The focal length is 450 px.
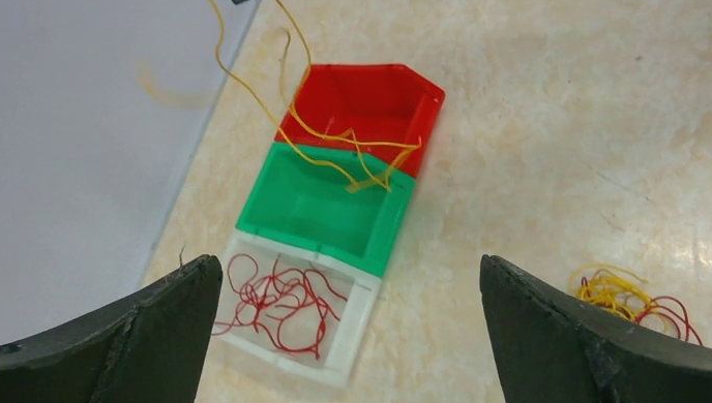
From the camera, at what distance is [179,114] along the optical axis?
75.2cm

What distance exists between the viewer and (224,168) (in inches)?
27.58

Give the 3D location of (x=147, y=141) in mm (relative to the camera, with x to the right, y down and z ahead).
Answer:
(-332, -96, 704)

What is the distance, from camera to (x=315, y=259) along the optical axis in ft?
1.53

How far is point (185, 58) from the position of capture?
75.4cm

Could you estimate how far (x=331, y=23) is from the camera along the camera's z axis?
73.5cm

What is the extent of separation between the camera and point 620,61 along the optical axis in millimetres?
502

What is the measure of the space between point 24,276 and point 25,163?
0.480ft

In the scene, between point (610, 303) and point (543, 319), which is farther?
point (610, 303)

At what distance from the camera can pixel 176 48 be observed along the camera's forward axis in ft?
2.41

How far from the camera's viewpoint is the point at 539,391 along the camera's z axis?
4.02 inches

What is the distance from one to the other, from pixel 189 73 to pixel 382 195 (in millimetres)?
433

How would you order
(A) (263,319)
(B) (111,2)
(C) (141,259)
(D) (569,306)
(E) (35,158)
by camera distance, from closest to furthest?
1. (D) (569,306)
2. (A) (263,319)
3. (E) (35,158)
4. (B) (111,2)
5. (C) (141,259)

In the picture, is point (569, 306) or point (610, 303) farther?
point (610, 303)

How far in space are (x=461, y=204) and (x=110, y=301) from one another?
21.31 inches

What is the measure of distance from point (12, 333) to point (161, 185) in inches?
11.38

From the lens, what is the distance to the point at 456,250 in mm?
492

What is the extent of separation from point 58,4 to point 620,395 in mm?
721

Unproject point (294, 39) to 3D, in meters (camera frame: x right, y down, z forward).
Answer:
(-0.105, -0.273, 0.758)

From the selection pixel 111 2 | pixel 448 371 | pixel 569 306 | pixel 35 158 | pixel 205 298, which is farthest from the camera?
pixel 111 2

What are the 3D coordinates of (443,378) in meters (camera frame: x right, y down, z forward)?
(0.087, 0.177, 0.443)

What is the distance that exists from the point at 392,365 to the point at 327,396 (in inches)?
3.23

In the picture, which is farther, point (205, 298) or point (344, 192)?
point (344, 192)
